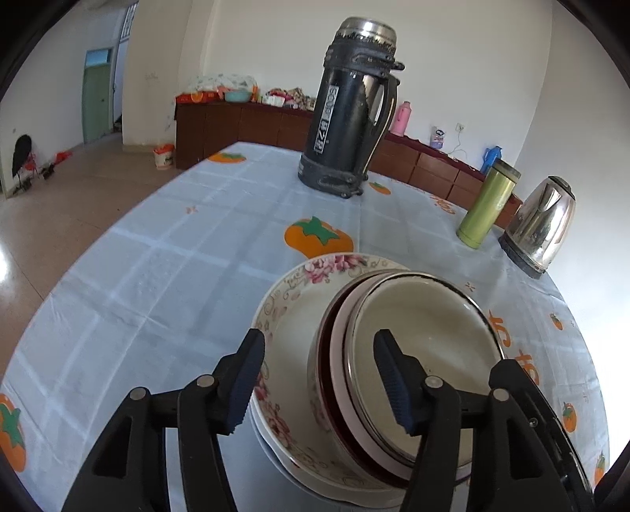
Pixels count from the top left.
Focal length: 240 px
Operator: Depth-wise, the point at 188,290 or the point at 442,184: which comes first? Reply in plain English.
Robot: The point at 188,290, it seems.
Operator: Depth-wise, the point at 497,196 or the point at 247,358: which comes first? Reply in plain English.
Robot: The point at 247,358, it seems.
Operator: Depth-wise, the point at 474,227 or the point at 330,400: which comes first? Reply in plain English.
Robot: The point at 330,400, it seems.
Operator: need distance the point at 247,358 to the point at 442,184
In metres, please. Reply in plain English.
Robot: I'd say 2.291 m.
